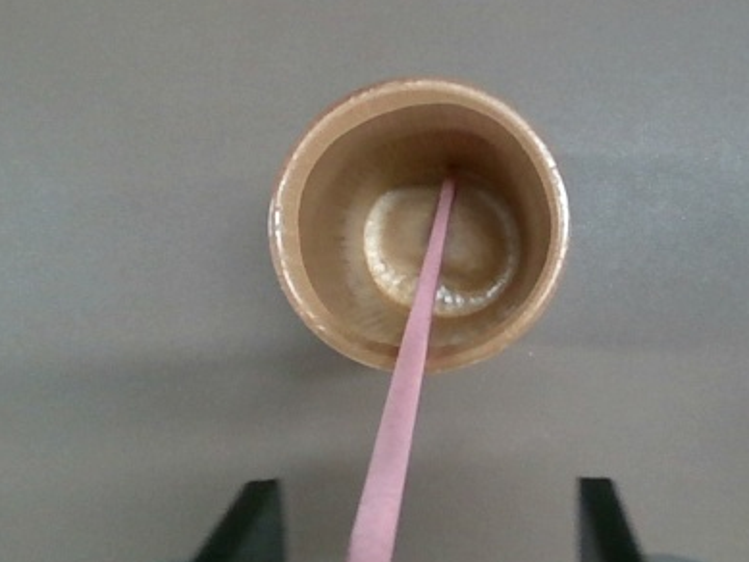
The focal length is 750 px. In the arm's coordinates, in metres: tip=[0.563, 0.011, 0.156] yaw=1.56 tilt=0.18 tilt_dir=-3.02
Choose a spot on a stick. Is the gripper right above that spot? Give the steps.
Stick: pixel (397, 418)
Going straight down, the gripper lands at: (428, 510)
Gap right in the picture ≈ -0.004 m
Gap up in the picture ≈ 0.023 m
Picture right, in the arm's axes = (cos(yaw), sin(yaw)) = (cos(1.56), sin(1.56)) = (0.011, 1.000)
Picture up, in the arm's axes = (-sin(yaw), cos(yaw)) = (-1.000, 0.011)
Move = gap right * picture right + gap up * picture up = -0.004 * (0.011, 1.000) + 0.023 * (-1.000, 0.011) = (-0.023, -0.004) m
New position = tip + move = (0.563, 0.011) + (-0.023, -0.004) = (0.540, 0.007) m
Length of the move = sqrt((-0.023)^2 + (-0.004)^2) = 0.023 m
Lined up (within 0.02 m)? 0.023 >= 0.02, so no
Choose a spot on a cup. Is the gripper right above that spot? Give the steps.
Cup: pixel (540, 280)
Going straight down, the gripper lands at: (428, 510)
Gap right in the picture ≈ 0.028 m
Gap up in the picture ≈ 0.051 m
Picture right, in the arm's axes = (cos(yaw), sin(yaw)) = (cos(1.56), sin(1.56)) = (0.011, 1.000)
Picture up, in the arm's axes = (-sin(yaw), cos(yaw)) = (-1.000, 0.011)
Move = gap right * picture right + gap up * picture up = 0.028 * (0.011, 1.000) + 0.051 * (-1.000, 0.011) = (-0.051, 0.029) m
New position = tip + move = (0.563, 0.011) + (-0.051, 0.029) = (0.512, 0.040) m
Length of the move = sqrt((-0.051)^2 + 0.029^2) = 0.059 m
Lined up (within 0.02 m)? 0.059 >= 0.02, so no
